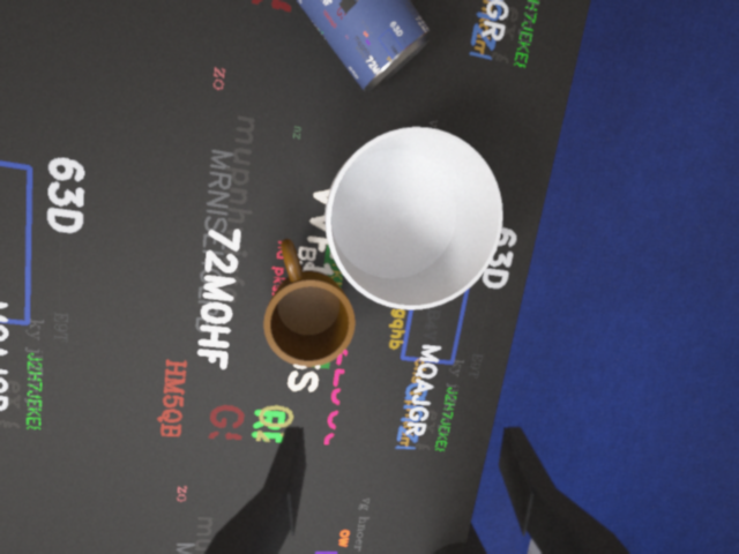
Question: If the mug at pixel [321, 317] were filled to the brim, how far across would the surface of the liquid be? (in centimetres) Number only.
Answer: 6.3

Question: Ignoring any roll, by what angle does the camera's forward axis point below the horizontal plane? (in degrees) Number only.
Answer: 75

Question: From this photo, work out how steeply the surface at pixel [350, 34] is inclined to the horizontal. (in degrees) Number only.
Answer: 45

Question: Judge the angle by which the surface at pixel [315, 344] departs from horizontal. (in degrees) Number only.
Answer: 87

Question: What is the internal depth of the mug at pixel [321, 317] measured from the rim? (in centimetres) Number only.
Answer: 5.6

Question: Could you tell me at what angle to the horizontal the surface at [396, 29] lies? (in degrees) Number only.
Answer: 5

